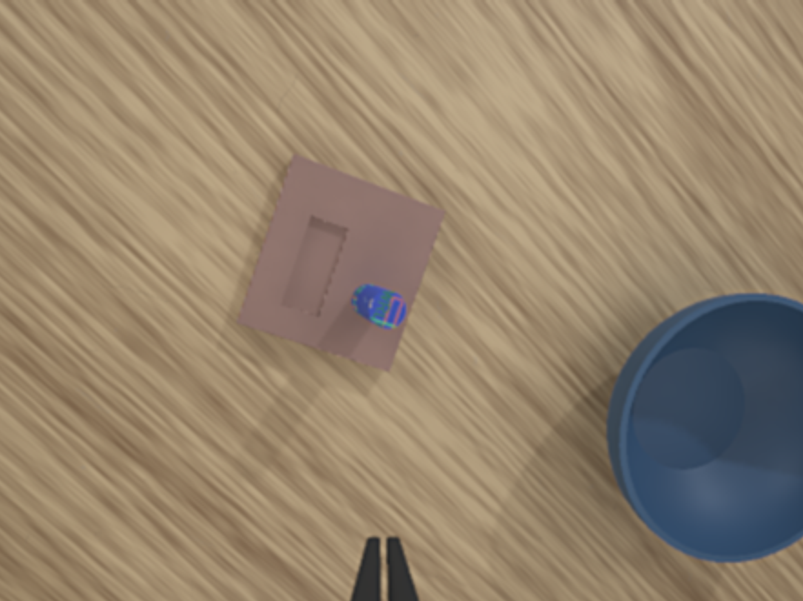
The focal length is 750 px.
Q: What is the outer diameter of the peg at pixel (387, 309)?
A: 1.9 centimeters
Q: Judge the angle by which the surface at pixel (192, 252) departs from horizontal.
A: 0°
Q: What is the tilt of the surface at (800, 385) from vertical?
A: 38°
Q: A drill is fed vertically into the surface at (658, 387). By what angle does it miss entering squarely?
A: 0°
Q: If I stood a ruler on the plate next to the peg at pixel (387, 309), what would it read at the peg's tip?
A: 5.3 centimeters
